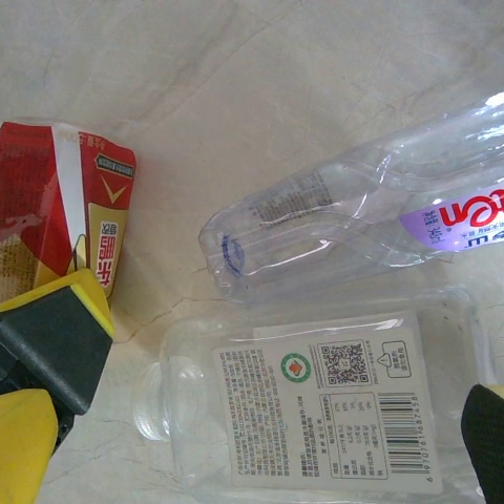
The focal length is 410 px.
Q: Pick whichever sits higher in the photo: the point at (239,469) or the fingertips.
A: The fingertips
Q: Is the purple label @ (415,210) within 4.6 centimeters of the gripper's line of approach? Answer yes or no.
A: No
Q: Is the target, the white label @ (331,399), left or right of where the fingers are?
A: Right
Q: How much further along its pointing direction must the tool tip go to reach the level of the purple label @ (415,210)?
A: 0.075 meters
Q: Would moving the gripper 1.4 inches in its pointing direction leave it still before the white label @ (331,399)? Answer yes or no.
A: Yes
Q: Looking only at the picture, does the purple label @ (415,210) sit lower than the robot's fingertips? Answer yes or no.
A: No
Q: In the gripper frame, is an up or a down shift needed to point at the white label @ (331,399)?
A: Down
